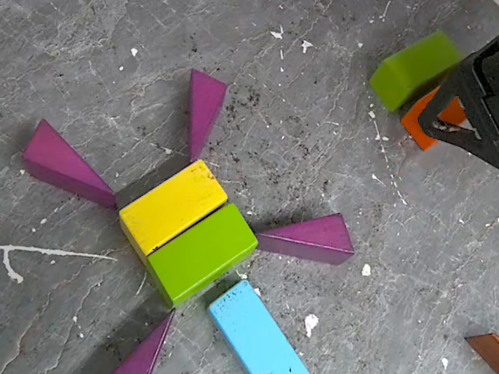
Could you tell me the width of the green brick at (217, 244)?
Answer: ~0.03 meters
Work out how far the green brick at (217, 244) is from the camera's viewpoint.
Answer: ~0.29 meters
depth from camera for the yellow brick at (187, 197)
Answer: ~0.30 meters
